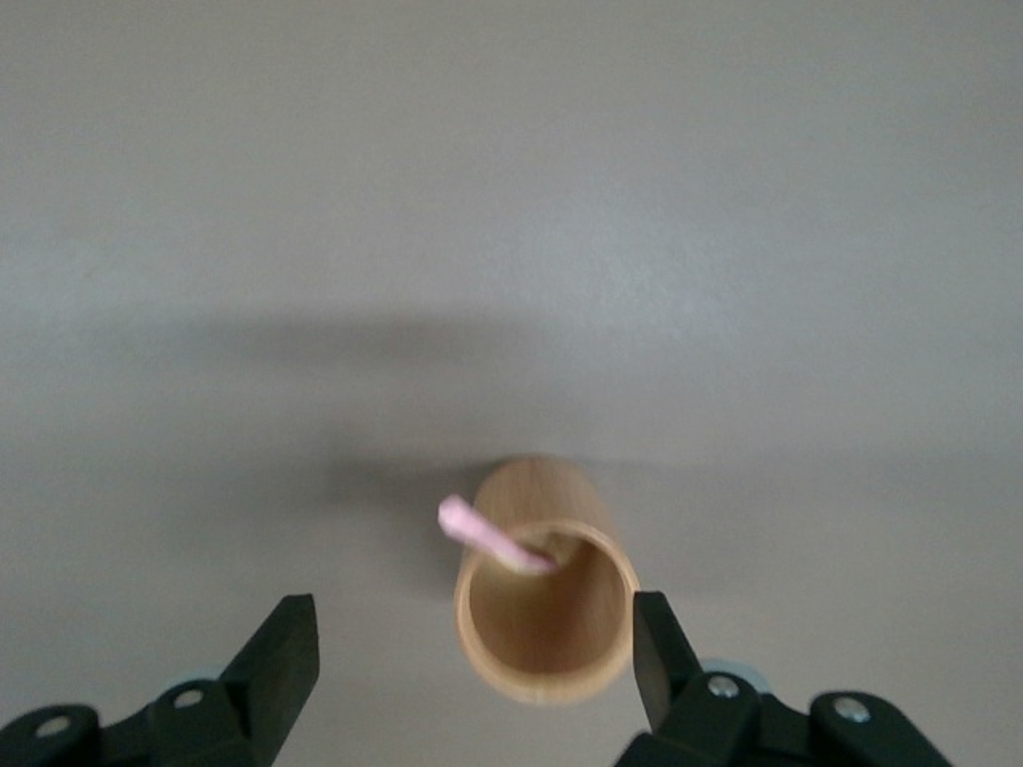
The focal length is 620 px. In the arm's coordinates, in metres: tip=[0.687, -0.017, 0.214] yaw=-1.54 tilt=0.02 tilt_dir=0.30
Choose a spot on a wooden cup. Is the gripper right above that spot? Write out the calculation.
Wooden cup: pixel (549, 638)
Going straight down, the gripper lands at: (496, 450)
Error right in the image ≈ 0.028 m
Error up in the image ≈ -0.081 m
Image right, in the arm's axes = (cos(yaw), sin(yaw)) = (cos(-1.54), sin(-1.54)) = (0.031, -1.000)
Image up, in the arm's axes = (-sin(yaw), cos(yaw)) = (1.000, 0.031)
Move = error right × image right + error up × image up = 0.028 × (0.031, -1.000) + (-0.081) × (1.000, 0.031) = (-0.080, -0.031) m
Target = tip + move = (0.687, -0.017) + (-0.080, -0.031) = (0.607, -0.048) m
Distance to move = √((-0.080)² + (-0.031)²) = 0.086 m
Lined up (within 0.02 m)? 0.086 ≥ 0.02, so no
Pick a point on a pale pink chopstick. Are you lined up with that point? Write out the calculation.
Pale pink chopstick: pixel (464, 523)
Going straight down, the gripper lands at: (496, 450)
Error right in the image ≈ -0.010 m
Error up in the image ≈ -0.009 m
Image right, in the arm's axes = (cos(yaw), sin(yaw)) = (cos(-1.54), sin(-1.54)) = (0.031, -1.000)
Image up, in the arm's axes = (-sin(yaw), cos(yaw)) = (1.000, 0.031)
Move = error right × image right + error up × image up = -0.010 × (0.031, -1.000) + (-0.009) × (1.000, 0.031) = (-0.009, 0.010) m
Target = tip + move = (0.687, -0.017) + (-0.009, 0.010) = (0.678, -0.007) m
Distance to move = √((-0.009)² + 0.010²) = 0.013 m
Lined up (within 0.02 m)? 0.013 < 0.02, so yes
